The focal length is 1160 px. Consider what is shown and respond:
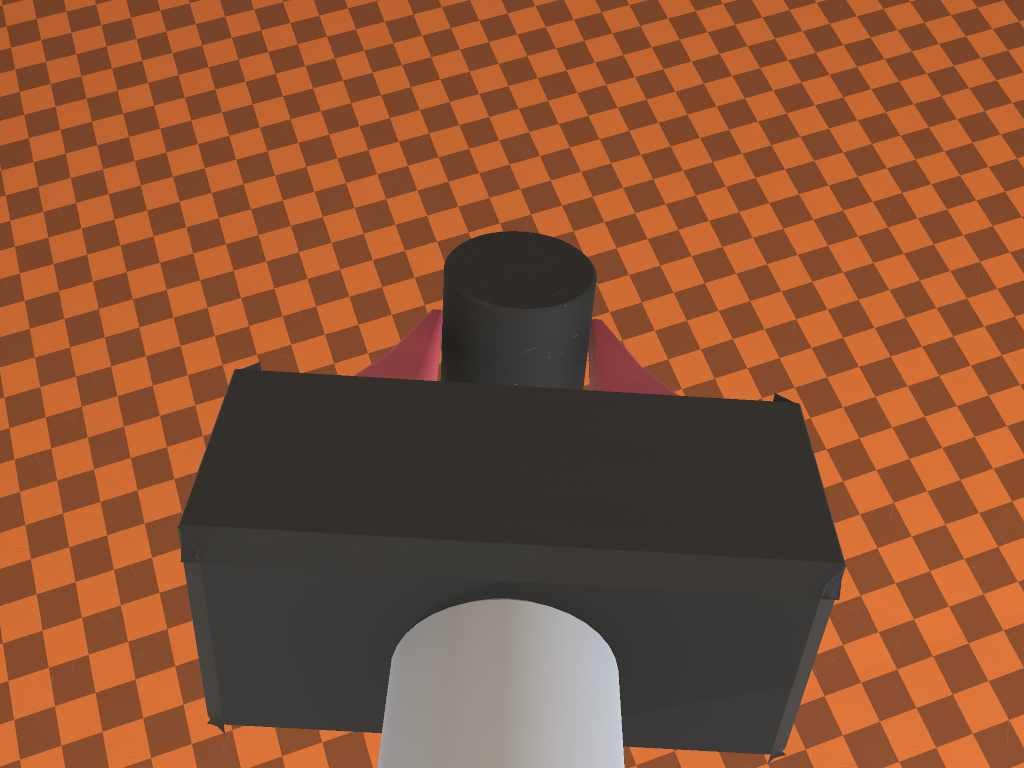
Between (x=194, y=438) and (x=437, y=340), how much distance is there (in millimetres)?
1117

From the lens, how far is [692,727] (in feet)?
0.799

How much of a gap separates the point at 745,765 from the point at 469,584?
1068mm

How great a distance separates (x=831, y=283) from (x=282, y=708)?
1.312 metres

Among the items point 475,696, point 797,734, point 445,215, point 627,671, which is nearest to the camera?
point 475,696

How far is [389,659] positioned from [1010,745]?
115.6cm

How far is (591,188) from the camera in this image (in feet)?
5.016

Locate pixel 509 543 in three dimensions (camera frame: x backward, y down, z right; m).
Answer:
(-0.219, 0.030, 0.000)

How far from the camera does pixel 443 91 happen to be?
1605mm

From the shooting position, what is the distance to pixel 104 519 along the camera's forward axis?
132.0 cm

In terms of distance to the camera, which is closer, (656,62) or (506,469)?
(506,469)

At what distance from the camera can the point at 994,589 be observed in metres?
1.279

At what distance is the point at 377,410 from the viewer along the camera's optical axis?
24.8cm

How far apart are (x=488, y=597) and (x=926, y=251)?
4.544 ft

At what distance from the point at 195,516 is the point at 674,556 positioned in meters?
0.091

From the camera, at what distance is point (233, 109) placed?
1592 mm

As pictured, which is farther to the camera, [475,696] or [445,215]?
[445,215]

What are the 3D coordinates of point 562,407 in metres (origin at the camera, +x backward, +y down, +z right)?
(-0.253, 0.005, 0.011)

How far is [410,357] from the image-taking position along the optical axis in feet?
0.962

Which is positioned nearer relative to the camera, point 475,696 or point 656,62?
point 475,696

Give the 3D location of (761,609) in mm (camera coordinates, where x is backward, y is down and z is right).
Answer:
(-221, 43, 48)

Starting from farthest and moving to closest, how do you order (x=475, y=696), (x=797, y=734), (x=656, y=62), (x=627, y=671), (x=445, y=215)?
(x=656, y=62) → (x=445, y=215) → (x=797, y=734) → (x=627, y=671) → (x=475, y=696)

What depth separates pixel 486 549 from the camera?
219 mm
